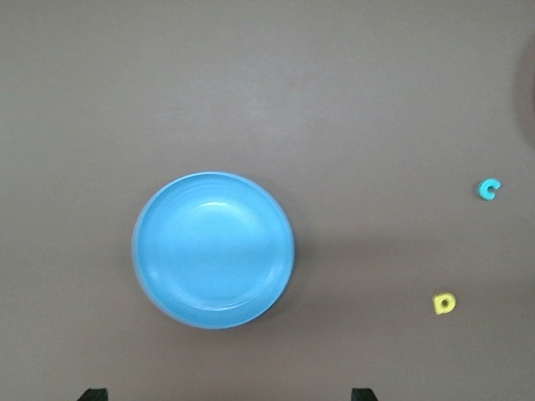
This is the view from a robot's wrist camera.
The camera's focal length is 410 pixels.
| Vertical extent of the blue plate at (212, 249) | 2.3 cm |
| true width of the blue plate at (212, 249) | 19.7 cm |
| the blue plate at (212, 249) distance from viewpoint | 52.7 cm |
